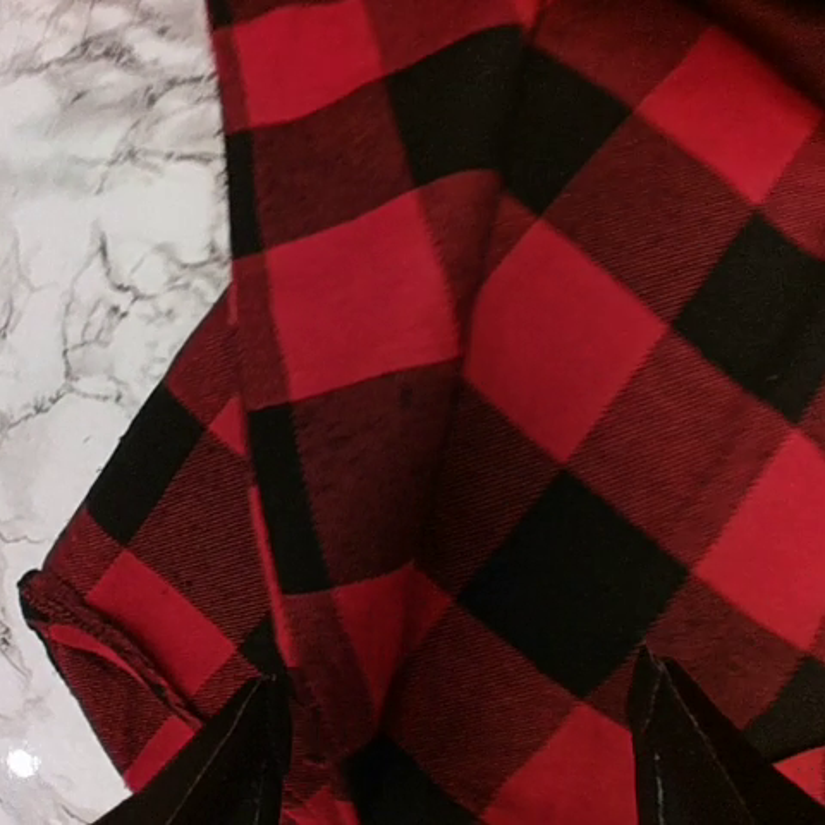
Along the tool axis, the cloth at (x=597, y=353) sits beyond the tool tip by 6cm.
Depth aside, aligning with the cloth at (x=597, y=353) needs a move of 3cm to the right and 4cm up.
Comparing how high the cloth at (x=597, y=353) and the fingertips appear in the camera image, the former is higher.
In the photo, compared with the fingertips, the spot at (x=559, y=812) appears lower.
